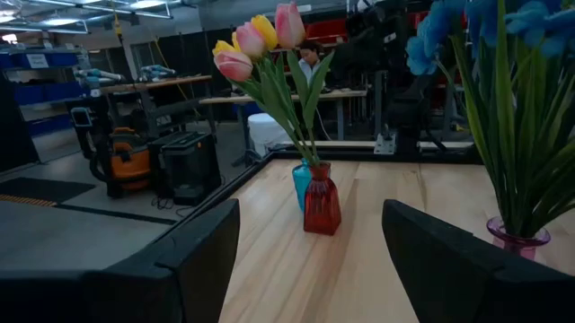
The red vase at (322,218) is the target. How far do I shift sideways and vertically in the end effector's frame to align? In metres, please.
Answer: right 0.040, down 0.183
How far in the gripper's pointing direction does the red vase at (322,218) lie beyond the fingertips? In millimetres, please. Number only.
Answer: 307
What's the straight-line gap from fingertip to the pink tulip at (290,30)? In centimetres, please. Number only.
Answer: 28.9
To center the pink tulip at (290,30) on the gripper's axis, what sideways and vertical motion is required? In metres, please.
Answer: left 0.010, up 0.087
